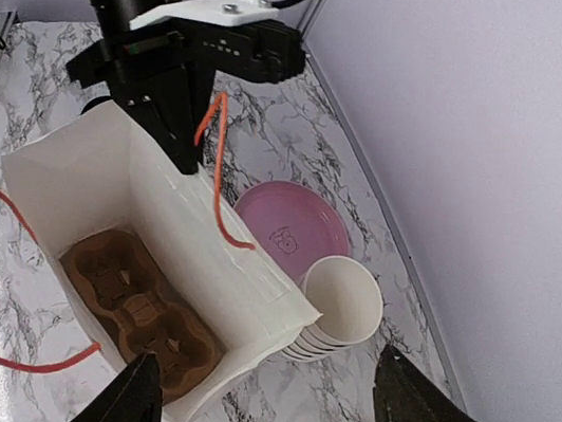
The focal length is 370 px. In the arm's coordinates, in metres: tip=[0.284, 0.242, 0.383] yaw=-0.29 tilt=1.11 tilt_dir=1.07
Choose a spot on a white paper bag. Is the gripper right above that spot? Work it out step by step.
White paper bag: pixel (96, 176)
Where the gripper would land: (153, 397)
Error right in the picture ≈ -0.091 m
Error up in the picture ≈ 0.178 m
Picture right, in the arm's axes = (cos(yaw), sin(yaw)) = (cos(-0.29), sin(-0.29)) = (0.958, -0.286)
Picture up, in the arm's axes = (-sin(yaw), cos(yaw)) = (0.286, 0.958)
Move = error right × picture right + error up × picture up = -0.091 × (0.958, -0.286) + 0.178 × (0.286, 0.958) = (-0.036, 0.197) m
Goal = tip + move = (0.284, 0.242) + (-0.036, 0.197) = (0.248, 0.439) m
Length of the move = √((-0.036)² + 0.197²) = 0.200 m
Lined up (within 0.02 m)? 0.200 ≥ 0.02, so no
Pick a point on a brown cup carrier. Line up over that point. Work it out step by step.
Brown cup carrier: pixel (112, 271)
Where the gripper would land: (153, 397)
Error right in the picture ≈ -0.068 m
Error up in the picture ≈ 0.148 m
Picture right, in the arm's axes = (cos(yaw), sin(yaw)) = (cos(-0.29), sin(-0.29)) = (0.958, -0.286)
Picture up, in the arm's axes = (-sin(yaw), cos(yaw)) = (0.286, 0.958)
Move = error right × picture right + error up × picture up = -0.068 × (0.958, -0.286) + 0.148 × (0.286, 0.958) = (-0.023, 0.161) m
Goal = tip + move = (0.284, 0.242) + (-0.023, 0.161) = (0.261, 0.403) m
Length of the move = √((-0.023)² + 0.161²) = 0.163 m
Lined up already (within 0.02 m)? 0.163 ≥ 0.02, so no
